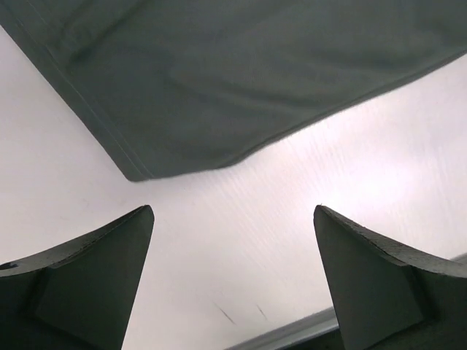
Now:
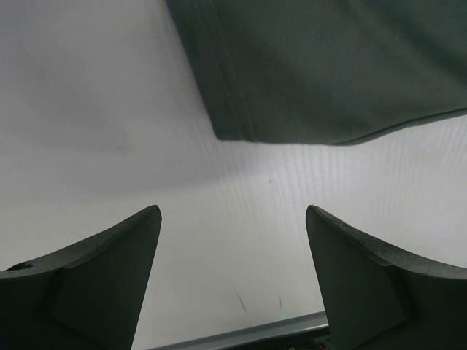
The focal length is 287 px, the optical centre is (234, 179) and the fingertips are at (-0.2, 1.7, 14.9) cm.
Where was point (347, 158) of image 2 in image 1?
[245, 175]
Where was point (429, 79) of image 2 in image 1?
[264, 110]
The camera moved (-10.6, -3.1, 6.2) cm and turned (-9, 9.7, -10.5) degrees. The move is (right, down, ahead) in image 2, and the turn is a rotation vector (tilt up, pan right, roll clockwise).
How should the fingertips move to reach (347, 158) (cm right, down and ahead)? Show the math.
In image 1: (245, 175)
Lens distortion: small
With the camera's turn undone = (245, 175) rotated by (9, -9.7, 10.5) degrees = (201, 127)
Parallax in x = 201 − 347 = -146 px
Pixels from centre = 201 − 234 = -33 px
Depth = (focal length × move right − pixels from centre × move ahead) ÷ parallax = (287 × (-10.6) − (-33) × 6.2) ÷ (-146) = (-3042.2 − (-204.6)) ÷ (-146) = -2837.6 ÷ (-146) = 19.4 cm
Right of the camera = (x − centre x) × depth ÷ focal length = (347 − 234) × 19.4 ÷ 287 = 7.6 cm
Down from the camera = (y − centre y) × depth ÷ focal length = (158 − 179) × 19.4 ÷ 287 = -1.4 cm
Offset = (right, down, depth) − fingertips = (7.6, -1.4, 19.4) − (-0.2, 1.7, 14.9) = (7.8, -3.1, 4.5) cm
Is that point where the fingertips would close? no
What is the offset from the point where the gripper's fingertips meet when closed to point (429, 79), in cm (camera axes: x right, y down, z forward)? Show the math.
In image 1: (264, 110)
Lens distortion: small
With the camera's turn undone = (264, 110) rotated by (9, -9.7, 10.5) degrees = (233, 63)
Parallax in x = 233 − 429 = -196 px
Pixels from centre = 233 − 234 = -1 px
Depth = (focal length × move right − pixels from centre × move ahead) ÷ parallax = (287 × (-10.6) − (-1) × 6.2) ÷ (-196) = (-3042.2 − (-6.2)) ÷ (-196) = -3036 ÷ (-196) = 15.5 cm
Right of the camera ≈ 10.7 cm
Down from the camera ≈ -5.5 cm
Offset = (right, down, depth) − fingertips = (10.7, -5.5, 15.5) − (-0.2, 1.7, 14.9) = (10.9, -7.2, 0.6) cm
Is that point where the fingertips would close? no
